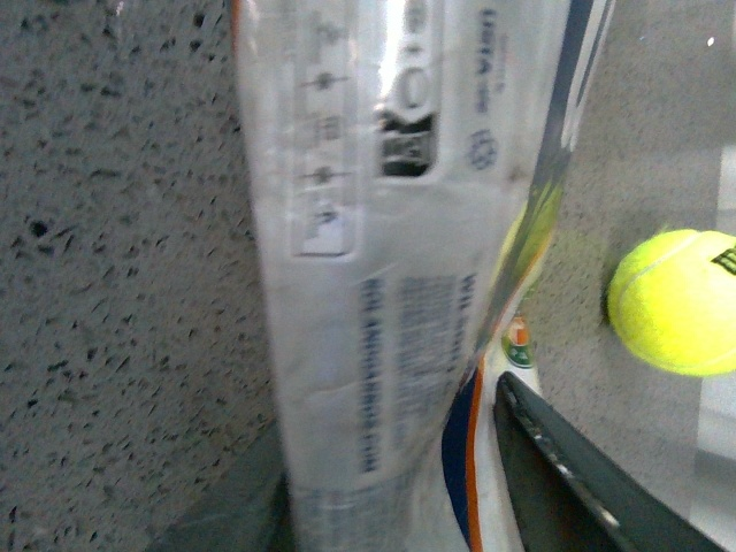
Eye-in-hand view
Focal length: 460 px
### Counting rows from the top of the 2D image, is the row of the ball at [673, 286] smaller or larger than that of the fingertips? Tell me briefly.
The row number is smaller for the ball at [673, 286].

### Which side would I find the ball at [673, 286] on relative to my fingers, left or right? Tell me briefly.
Pretty sure it's right.

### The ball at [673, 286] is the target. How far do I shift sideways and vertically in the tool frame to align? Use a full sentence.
It's 11.8 cm right and 2.7 cm down in the gripper's frame.

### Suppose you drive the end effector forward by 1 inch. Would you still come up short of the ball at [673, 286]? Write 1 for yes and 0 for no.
1

